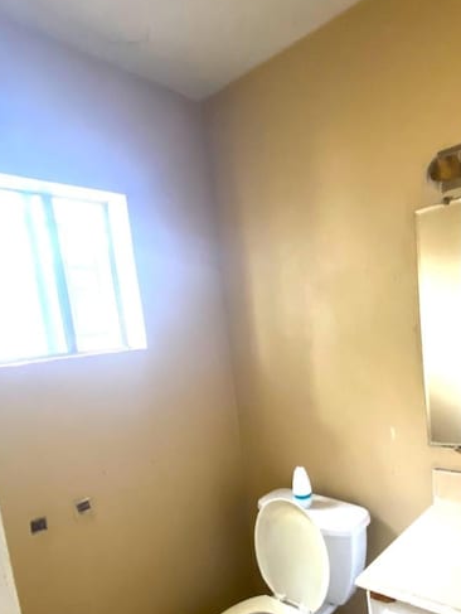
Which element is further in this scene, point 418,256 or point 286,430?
point 286,430

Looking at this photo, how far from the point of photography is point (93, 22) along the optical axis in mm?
1622

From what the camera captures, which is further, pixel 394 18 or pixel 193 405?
pixel 193 405

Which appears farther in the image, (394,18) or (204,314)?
(204,314)

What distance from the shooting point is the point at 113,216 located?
6.07ft

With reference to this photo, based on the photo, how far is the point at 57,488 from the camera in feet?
4.86

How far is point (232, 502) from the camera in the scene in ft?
6.53

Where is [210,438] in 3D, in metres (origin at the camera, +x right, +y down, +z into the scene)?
(-0.08, 0.59, 1.95)

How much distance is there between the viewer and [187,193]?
2007 millimetres

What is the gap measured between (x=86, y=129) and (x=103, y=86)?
18cm

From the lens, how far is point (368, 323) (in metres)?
1.57

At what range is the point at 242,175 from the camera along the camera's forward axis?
1.97 m

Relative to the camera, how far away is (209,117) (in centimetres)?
208

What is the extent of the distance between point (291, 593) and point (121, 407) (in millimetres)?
948

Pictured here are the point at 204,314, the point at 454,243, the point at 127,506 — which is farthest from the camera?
the point at 204,314

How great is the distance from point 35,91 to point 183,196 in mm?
588

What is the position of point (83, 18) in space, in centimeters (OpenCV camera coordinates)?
(-43, -83, 160)

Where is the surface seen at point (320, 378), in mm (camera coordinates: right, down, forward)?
(355, 290, 1721)

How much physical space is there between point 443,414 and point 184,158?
1.43 meters

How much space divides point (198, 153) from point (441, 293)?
1.19 meters

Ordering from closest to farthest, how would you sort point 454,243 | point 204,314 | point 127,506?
point 454,243 → point 127,506 → point 204,314

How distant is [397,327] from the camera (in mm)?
1499

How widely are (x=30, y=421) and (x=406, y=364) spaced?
4.09ft
